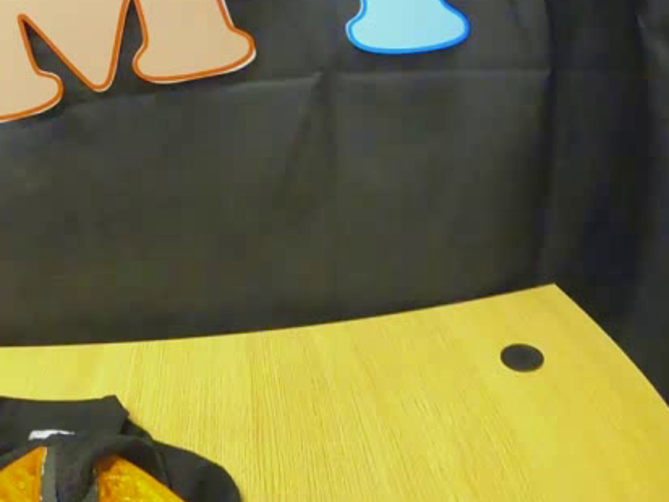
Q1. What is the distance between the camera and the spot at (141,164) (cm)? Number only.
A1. 56.9

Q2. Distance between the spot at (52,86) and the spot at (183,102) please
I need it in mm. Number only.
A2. 147

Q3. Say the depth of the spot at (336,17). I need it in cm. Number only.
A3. 56.5

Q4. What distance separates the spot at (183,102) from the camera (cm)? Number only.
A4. 55.7

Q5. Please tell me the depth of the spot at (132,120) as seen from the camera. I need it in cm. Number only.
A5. 54.7

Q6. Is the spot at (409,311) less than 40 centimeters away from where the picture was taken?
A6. No

